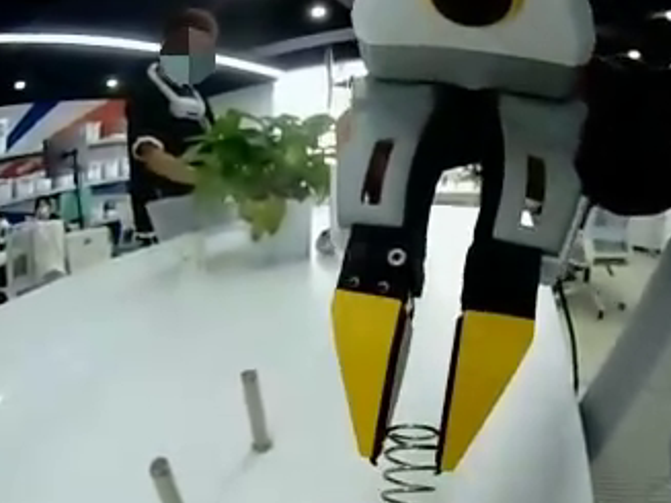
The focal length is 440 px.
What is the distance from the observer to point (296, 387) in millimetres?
364

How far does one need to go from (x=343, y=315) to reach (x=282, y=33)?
4.963 meters

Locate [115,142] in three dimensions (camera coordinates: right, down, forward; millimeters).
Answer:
(-2327, -1249, 4114)

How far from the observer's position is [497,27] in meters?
0.115

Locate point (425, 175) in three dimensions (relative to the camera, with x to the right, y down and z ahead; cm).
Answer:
(2.9, -2.6, 14.2)

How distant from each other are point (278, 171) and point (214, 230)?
439 mm

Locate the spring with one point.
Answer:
[405,499]

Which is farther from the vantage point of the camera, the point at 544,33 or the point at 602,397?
the point at 602,397

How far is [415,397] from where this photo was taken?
331 mm

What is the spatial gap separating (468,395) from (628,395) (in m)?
0.222

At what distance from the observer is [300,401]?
0.339m

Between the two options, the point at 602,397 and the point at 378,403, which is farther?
the point at 602,397

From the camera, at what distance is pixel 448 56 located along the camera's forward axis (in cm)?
13.2

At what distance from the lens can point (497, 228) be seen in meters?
0.123

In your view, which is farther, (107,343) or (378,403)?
(107,343)

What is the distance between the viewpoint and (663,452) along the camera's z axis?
0.583ft

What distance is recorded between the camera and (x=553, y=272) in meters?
0.118

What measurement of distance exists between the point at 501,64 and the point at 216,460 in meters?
0.281
